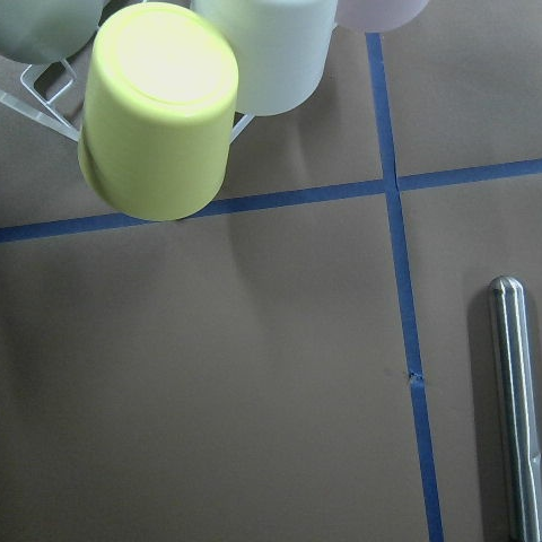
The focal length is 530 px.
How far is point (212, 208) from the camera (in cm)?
35.8
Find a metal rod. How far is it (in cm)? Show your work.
Location: (529, 525)
Endpoints: (503, 411), (534, 408)
Span in the image = √((534 - 503)² + (411 - 408)²) = 31 px
Physical span ≈ 2.0 cm
Distance from the camera = focal length · physical span / span in the image = 530 · 2.0 / 31 = 34.2 cm
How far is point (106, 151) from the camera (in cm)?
22.7
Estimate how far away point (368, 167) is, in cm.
35.7
